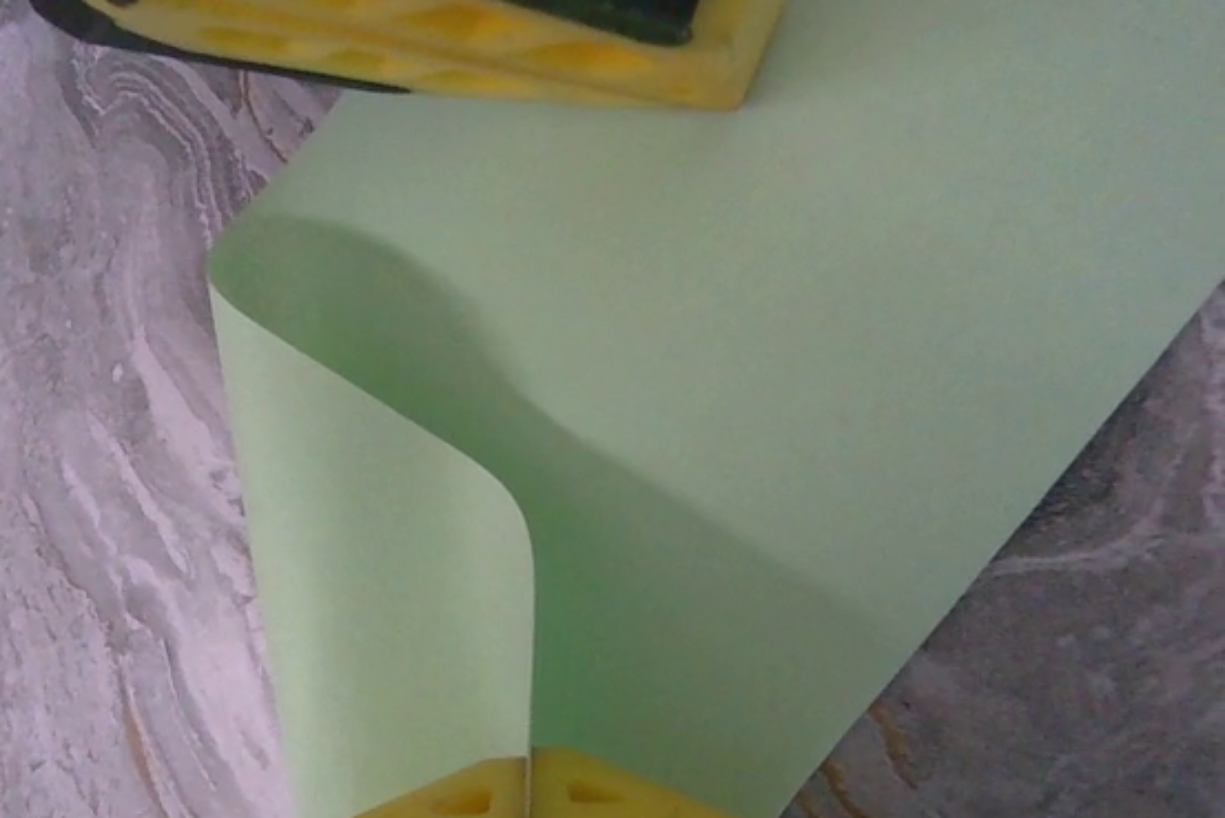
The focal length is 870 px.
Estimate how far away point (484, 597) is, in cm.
10.3
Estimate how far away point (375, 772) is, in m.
0.110
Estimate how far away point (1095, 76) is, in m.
0.081
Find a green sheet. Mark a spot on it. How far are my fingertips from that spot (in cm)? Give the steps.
Where the fingertips would meet: at (528, 798), depth: about 9.3 cm
Green sheet: at (769, 358), depth: about 9.2 cm
Ahead = object depth - fingertip depth = 9.2 - 9.3 = -0.1 cm
Right of the fingertips: about 2.6 cm
Down from the fingertips: about -4.7 cm
Straight-line distance = sqrt(ahead^2 + right^2 + down^2) = sqrt((-0.1)^2 + 2.6^2 + (-4.7)^2) = 5.4 cm
